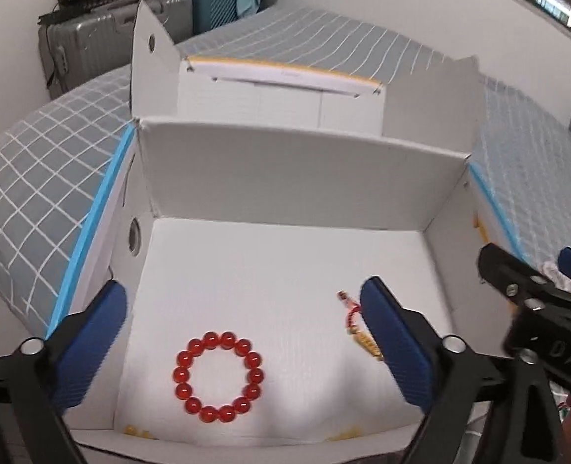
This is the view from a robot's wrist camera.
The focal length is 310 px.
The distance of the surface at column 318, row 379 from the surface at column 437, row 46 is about 1246 millimeters.
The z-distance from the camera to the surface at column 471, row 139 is 275 millimeters.
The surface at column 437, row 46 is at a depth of 942 millimeters.
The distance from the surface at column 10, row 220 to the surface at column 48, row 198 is 61 millimeters.
